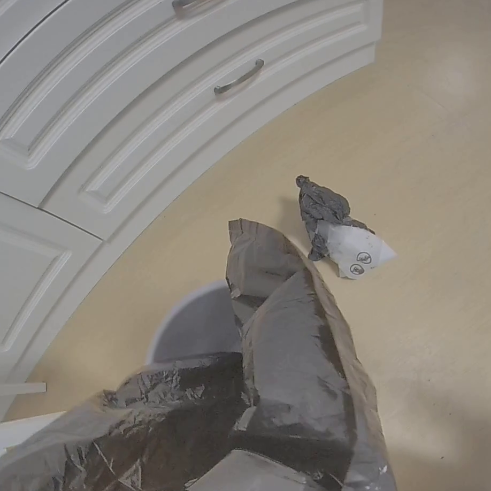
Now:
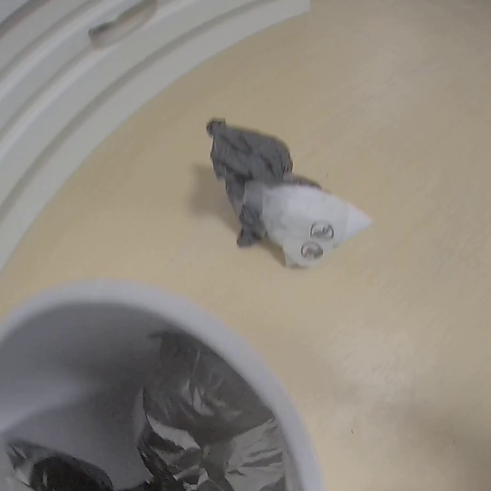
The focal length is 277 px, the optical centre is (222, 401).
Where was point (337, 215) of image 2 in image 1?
[374, 248]
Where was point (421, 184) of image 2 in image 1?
[444, 223]
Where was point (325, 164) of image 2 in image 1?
[374, 205]
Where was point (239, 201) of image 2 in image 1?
[313, 232]
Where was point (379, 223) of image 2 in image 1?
[407, 252]
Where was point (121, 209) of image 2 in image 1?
[227, 222]
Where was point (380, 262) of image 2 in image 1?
[404, 280]
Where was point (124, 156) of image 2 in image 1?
[229, 181]
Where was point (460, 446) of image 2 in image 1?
[454, 418]
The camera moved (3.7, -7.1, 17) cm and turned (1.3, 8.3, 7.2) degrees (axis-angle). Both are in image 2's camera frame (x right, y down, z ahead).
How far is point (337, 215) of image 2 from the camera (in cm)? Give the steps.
In image 1: (374, 248)
Lens distortion: too large to triangulate
Depth by eye ~ 23.1 cm
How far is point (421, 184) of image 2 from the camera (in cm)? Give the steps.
In image 1: (444, 223)
Lens distortion: too large to triangulate
Depth by eye ~ 27.1 cm
